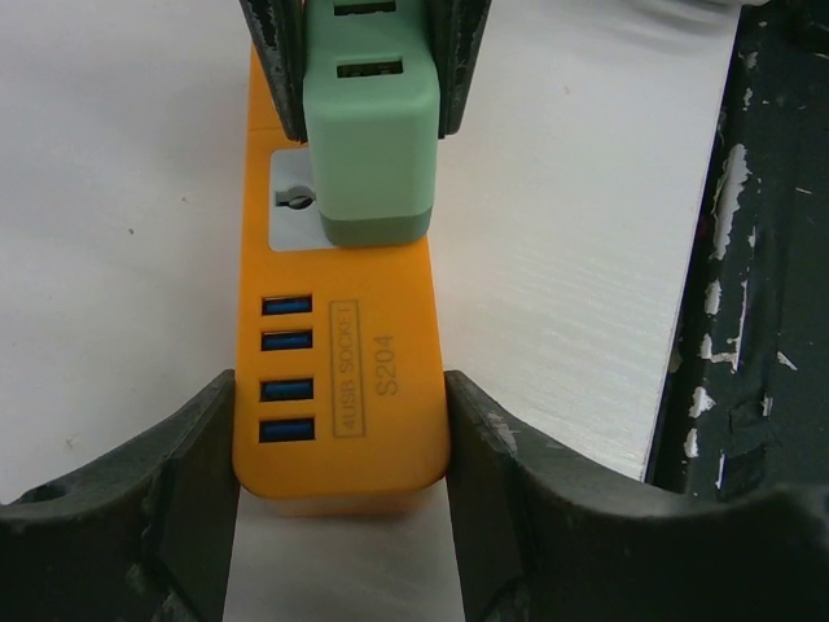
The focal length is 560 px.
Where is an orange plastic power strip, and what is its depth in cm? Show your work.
Location: (365, 366)
Endpoints: (241, 282), (431, 288)
Apparent size = √((431 − 241)² + (288 − 282)²) = 190 px
Actual size ≈ 4.7 cm
Distance = focal length × actual size / apparent size = 560 × 4.7 / 190 = 13.9 cm
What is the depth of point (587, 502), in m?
0.067
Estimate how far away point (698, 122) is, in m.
0.194
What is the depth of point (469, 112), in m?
0.200
